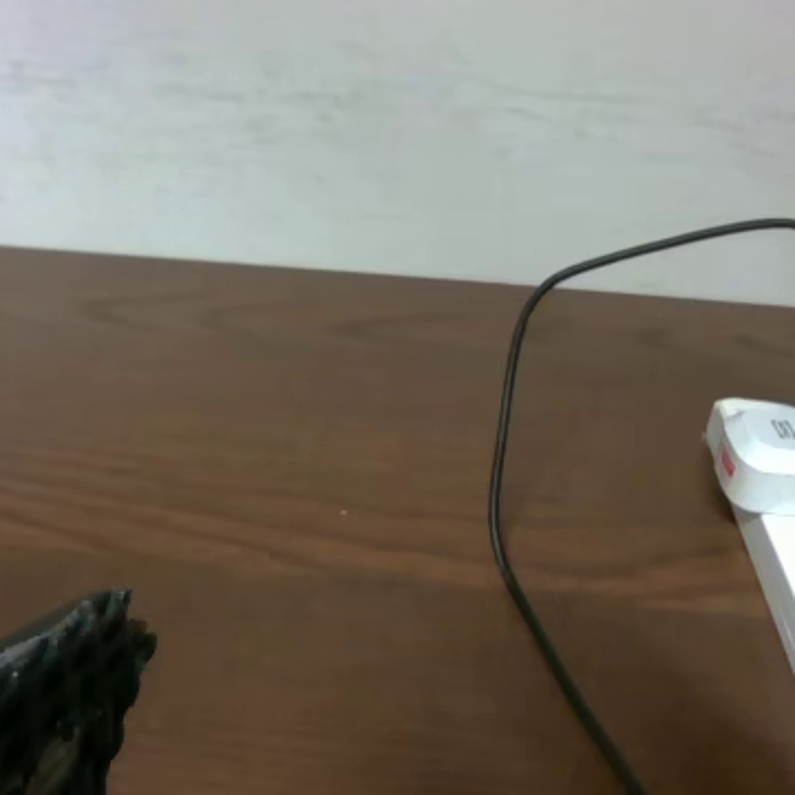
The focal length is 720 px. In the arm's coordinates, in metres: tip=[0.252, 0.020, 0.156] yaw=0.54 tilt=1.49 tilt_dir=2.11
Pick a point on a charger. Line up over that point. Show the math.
Charger: at (504, 444)
Spot straight below the gripper: below the image
Gap right in the image ≈ 0.020 m
Gap up in the image ≈ 0.277 m
Image right, in the arm's axes = (cos(yaw), sin(yaw)) = (cos(0.54), sin(0.54)) = (0.858, 0.514)
Image up, in the arm's axes = (-sin(yaw), cos(yaw)) = (-0.514, 0.858)
Move = gap right × image right + gap up × image up = 0.020 × (0.858, 0.514) + 0.277 × (-0.514, 0.858) = (-0.125, 0.248) m
New position = tip + move = (0.252, 0.020) + (-0.125, 0.248) = (0.127, 0.268) m
Length of the move = √((-0.125)² + 0.248²) = 0.278 m
Lined up already (within 0.02 m)? 0.278 ≥ 0.02, so no
